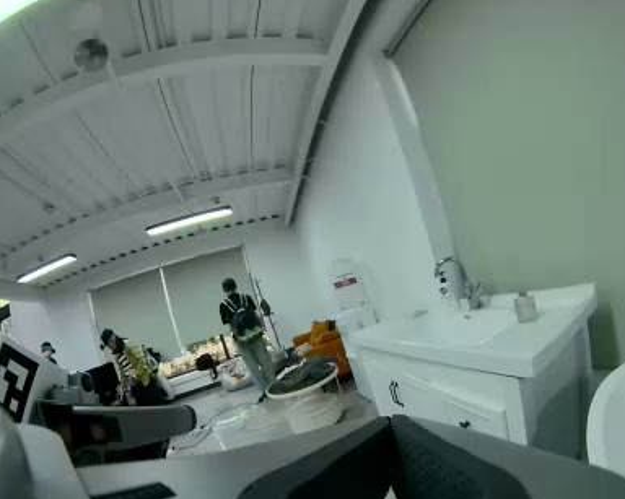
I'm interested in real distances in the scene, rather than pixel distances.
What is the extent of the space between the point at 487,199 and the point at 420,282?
621mm

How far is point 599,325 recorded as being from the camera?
17.65 inches

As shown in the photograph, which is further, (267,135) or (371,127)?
(267,135)

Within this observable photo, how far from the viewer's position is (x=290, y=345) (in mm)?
4957

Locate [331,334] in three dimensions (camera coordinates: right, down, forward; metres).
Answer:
(0.192, 0.994, 2.807)

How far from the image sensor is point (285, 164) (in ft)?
12.057

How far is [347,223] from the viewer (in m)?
2.408

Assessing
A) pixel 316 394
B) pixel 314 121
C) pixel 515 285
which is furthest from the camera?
pixel 314 121

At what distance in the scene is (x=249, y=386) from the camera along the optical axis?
4.127 meters

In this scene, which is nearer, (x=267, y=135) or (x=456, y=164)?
(x=456, y=164)

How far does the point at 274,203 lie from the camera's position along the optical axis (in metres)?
5.036

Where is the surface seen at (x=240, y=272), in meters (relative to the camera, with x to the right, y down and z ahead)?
(-1.584, 0.464, 5.522)

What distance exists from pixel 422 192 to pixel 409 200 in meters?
0.090

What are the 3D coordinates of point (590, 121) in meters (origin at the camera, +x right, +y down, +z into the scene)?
(0.846, -0.505, 0.459)

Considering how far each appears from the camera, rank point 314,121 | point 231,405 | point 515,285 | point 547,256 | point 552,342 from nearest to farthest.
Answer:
1. point 552,342
2. point 547,256
3. point 515,285
4. point 314,121
5. point 231,405

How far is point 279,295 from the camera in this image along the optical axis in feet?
17.141

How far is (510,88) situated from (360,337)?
1.295 m

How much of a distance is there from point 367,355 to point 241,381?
3856mm

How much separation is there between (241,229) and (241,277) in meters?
1.007

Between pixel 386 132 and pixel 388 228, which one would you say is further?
pixel 388 228

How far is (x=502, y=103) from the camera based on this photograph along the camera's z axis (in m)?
0.799

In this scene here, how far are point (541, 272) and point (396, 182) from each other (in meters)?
0.973

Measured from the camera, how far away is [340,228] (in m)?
2.612
